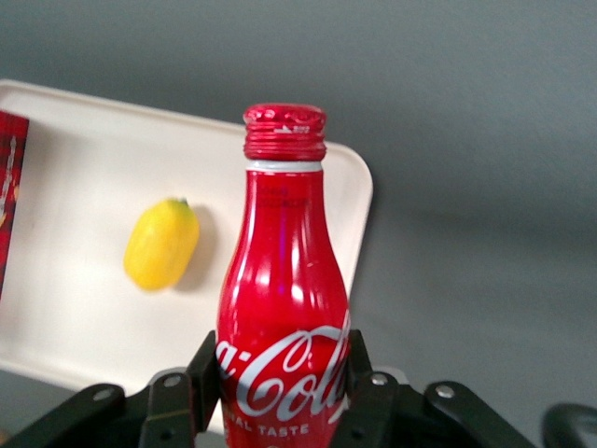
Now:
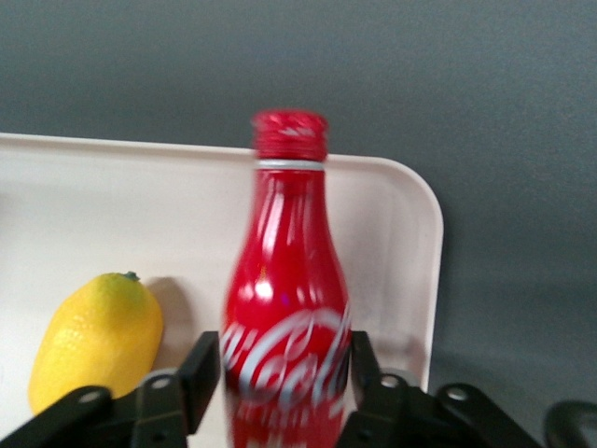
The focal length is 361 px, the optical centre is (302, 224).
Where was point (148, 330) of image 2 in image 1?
[193, 234]
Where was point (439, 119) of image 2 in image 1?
[379, 126]
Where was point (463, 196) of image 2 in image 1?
[386, 175]
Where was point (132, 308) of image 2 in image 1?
[186, 220]
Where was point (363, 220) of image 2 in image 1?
[326, 183]
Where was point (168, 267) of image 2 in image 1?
[201, 200]
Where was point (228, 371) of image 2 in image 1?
moved
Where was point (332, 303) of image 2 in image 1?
moved
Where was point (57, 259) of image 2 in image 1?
[125, 188]
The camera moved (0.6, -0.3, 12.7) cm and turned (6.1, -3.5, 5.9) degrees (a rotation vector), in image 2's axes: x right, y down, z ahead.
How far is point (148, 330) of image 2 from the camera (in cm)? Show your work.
In image 1: (193, 234)
Lens distortion: small
Without the rotation = (193, 234) rotated by (-6.1, 3.5, -5.9) degrees = (219, 282)
Parallax in x = 219 - 148 = 71 px
Pixels from centre = 219 - 302 = -83 px
Depth = (focal length · move right - pixels from centre · move ahead) / parallax = (361 · 0.6 - (-83) · 12.7) / 71 = (216.6 - (-1054.1)) / 71 = 1270.7 / 71 = 17.9 cm
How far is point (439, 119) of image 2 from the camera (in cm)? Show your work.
In image 1: (379, 126)
Lens distortion: small
Without the rotation = (379, 126) rotated by (-6.1, 3.5, -5.9) degrees = (392, 157)
Parallax in x = 392 - 439 = -47 px
Pixels from centre = 392 - 302 = 90 px
Depth = (focal length · move right - pixels from centre · move ahead) / parallax = (361 · 0.6 - 90 · 12.7) / (-47) = (216.6 - 1143) / (-47) = -926.4 / (-47) = 19.7 cm
